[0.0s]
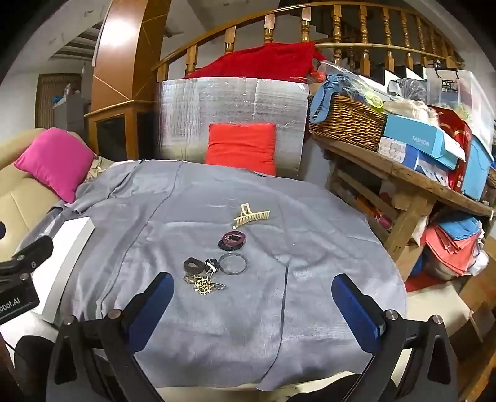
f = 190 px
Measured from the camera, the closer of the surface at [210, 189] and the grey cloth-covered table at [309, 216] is the grey cloth-covered table at [309, 216].
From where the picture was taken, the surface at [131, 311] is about 66 mm away.
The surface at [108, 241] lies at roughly 432 mm from the camera.
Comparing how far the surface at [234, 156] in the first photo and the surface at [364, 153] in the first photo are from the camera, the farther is the surface at [234, 156] in the first photo.
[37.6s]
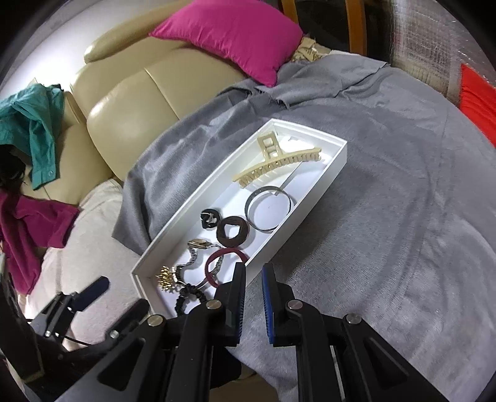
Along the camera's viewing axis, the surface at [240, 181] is 268 mm out.
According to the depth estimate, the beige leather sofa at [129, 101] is 356 mm from the camera.
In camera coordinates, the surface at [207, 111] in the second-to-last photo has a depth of 1071 mm.
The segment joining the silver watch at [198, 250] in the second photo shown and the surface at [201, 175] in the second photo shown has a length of 135 mm.
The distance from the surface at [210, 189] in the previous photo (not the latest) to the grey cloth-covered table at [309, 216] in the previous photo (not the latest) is 417 mm.
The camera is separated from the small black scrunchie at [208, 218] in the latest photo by 260 mm.
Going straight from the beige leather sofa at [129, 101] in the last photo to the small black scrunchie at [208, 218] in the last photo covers 412 mm.
